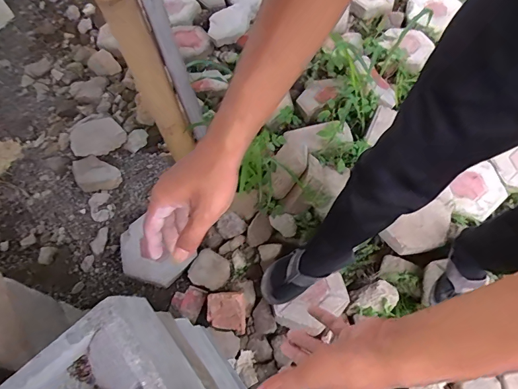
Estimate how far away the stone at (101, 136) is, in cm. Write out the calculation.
Endpoints: (69, 136), (127, 136)
Physical size ~ 19.4 cm
Apparent size = 127 - 69 = 58 px
Focal length ~ 370 px
Depth = focal length * physical size / apparent size = 370 * 19.4 / 58 = 123.8 cm
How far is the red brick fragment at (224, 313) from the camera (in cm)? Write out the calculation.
Endpoints: (239, 291), (239, 335)
Physical size ~ 11.0 cm
Apparent size = 335 - 291 = 44 px
Depth = focal length * physical size / apparent size = 370 * 11.0 / 44 = 92.5 cm
